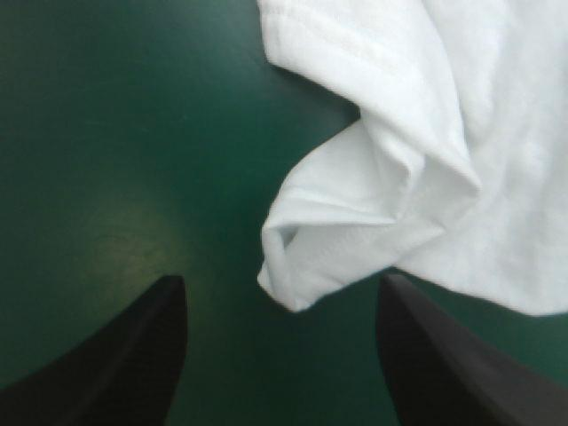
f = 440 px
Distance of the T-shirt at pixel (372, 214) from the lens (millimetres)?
From the viewpoint of this photo, the T-shirt at pixel (372, 214) is 154 mm away.
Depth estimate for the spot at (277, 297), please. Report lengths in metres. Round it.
Along the camera's viewing axis, the spot at (277, 297) is 0.17 m out.
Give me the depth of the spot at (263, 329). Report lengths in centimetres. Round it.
In camera coordinates, the spot at (263, 329) has a depth of 17 cm.
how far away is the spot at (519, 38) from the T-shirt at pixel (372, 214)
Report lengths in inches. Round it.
The distance from the T-shirt at pixel (372, 214) to the spot at (519, 38) is 3 in.
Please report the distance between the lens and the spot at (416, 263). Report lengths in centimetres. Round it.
The spot at (416, 263) appears at a camera distance of 16 cm.
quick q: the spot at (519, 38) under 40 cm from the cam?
Yes
